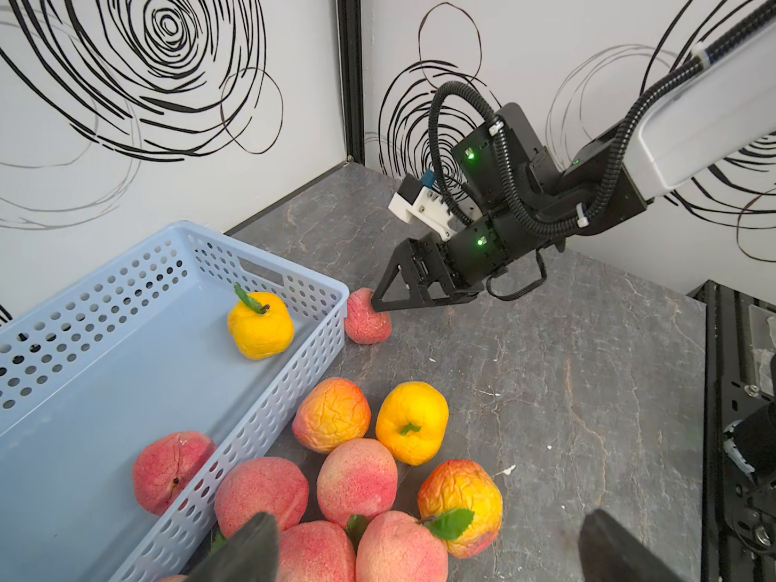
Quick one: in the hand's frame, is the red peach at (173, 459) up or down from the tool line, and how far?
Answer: 139 mm down
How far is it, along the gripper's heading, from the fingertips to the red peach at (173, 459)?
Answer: 154 mm
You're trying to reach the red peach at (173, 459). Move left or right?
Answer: left
